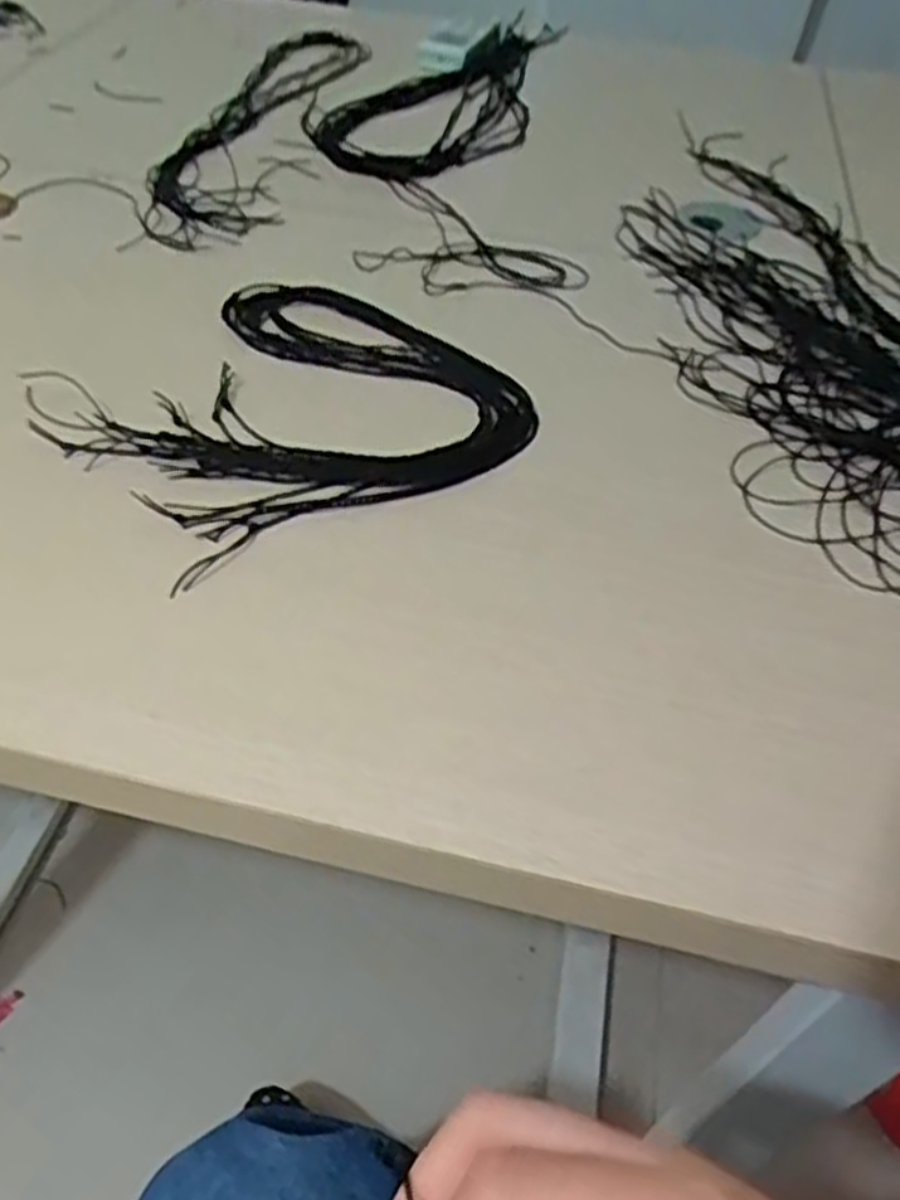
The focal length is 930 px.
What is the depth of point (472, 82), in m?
0.787
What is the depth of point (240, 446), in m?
0.485
